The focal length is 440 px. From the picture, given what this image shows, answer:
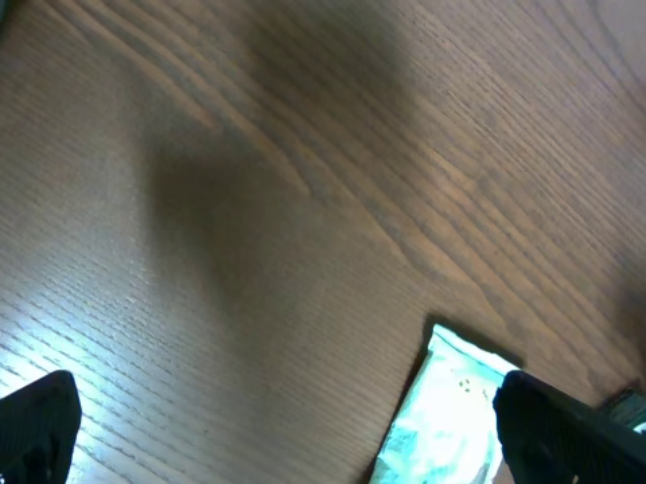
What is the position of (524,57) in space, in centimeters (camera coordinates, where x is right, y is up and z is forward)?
(13.3, 12.3, 30.3)

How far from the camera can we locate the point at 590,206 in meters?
0.325

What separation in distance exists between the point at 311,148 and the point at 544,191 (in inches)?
6.64

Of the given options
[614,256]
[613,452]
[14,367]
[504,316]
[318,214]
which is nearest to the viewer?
[613,452]

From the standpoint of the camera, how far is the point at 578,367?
0.321m

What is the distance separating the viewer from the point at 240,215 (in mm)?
233

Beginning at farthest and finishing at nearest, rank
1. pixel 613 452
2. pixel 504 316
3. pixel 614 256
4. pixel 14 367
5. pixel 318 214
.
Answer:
pixel 614 256 → pixel 504 316 → pixel 318 214 → pixel 14 367 → pixel 613 452

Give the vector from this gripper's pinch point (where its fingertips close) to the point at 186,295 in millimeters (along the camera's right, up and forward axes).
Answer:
(-62, 6, 128)

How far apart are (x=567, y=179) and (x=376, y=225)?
0.151 metres

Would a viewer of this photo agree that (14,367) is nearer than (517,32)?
Yes

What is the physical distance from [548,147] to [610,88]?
0.239ft

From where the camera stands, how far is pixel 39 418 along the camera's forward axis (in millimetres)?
79

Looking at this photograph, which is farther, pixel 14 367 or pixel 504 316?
pixel 504 316

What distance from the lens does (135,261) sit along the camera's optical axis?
0.701 feet

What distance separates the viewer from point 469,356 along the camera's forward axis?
0.273 meters

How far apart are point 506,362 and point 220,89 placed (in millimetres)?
236

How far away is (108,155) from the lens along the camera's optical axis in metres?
0.209

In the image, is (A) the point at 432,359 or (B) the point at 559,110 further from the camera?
(B) the point at 559,110

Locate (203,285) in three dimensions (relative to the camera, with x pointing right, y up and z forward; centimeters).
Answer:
(-6.3, -2.3, 22.6)

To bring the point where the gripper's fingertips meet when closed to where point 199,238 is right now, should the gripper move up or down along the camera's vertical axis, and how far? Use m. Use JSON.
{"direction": "up", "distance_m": 0.036}

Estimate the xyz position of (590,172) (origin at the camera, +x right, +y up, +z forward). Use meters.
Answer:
(0.187, 0.049, 0.324)

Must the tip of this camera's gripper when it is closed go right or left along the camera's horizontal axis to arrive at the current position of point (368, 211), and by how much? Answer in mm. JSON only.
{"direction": "right", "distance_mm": 35}

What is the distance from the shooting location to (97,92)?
0.207m

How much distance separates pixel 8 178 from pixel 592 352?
1.248 ft

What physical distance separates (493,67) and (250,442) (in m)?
0.275

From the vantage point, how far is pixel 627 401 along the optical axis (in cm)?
33.3

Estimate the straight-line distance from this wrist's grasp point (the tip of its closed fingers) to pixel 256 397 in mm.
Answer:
154
